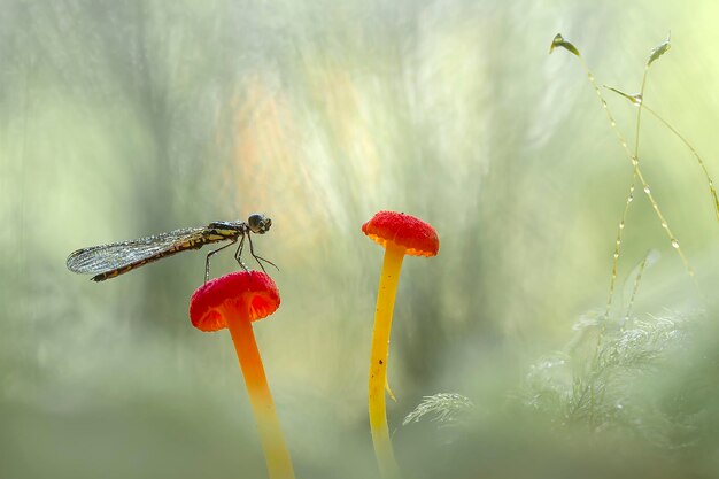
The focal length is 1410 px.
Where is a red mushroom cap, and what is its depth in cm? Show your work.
Pixel: (233, 299)
Edges: (190, 311), (276, 287)
Apparent size = √((276 - 190)² + (311 - 287)²) = 89 px
True size ≈ 1.1 cm
Depth = focal length · true size / apparent size = 1410 · 1.1 / 89 = 17.4 cm
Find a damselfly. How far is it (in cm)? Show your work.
Pixel: (168, 246)
Edges: (69, 264), (269, 228)
Apparent size = √((269 - 69)² + (264 - 228)²) = 203 px
True size ≈ 2.9 cm
Depth = focal length · true size / apparent size = 1410 · 2.9 / 203 = 20.1 cm
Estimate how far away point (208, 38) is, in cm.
28.1
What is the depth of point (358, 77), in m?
0.266
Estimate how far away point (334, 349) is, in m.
0.260
